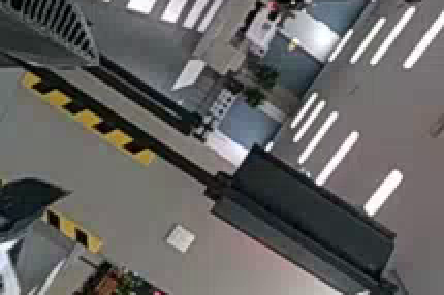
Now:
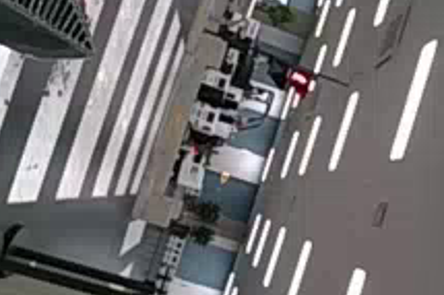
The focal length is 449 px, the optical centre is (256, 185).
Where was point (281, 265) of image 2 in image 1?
[322, 147]
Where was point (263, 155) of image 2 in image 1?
[339, 34]
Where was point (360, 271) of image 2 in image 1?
[397, 173]
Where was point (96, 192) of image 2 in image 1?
[165, 16]
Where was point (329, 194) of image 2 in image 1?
[394, 92]
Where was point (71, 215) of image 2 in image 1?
[137, 31]
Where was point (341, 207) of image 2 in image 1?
[402, 108]
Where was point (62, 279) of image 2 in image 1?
[120, 85]
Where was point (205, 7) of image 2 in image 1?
out of view
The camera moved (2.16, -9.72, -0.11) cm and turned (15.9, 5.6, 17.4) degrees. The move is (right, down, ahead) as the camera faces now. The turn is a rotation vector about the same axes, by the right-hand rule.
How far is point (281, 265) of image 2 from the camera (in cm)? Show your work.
In image 1: (322, 147)
Lens distortion: small
With the camera's turn undone = (322, 147) rotated by (-15.9, -5.6, -17.4) degrees = (283, 259)
Shift in y = 259 - 265 = -6 px, too small to triangulate
Estimated depth: about 766.2 cm
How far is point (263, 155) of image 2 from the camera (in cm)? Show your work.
In image 1: (339, 34)
Lens distortion: small
With the camera's turn undone = (339, 34) rotated by (-15.9, -5.6, -17.4) degrees = (264, 153)
Shift in y = 153 - 155 = -2 px, too small to triangulate
Estimated depth: about 1158.5 cm
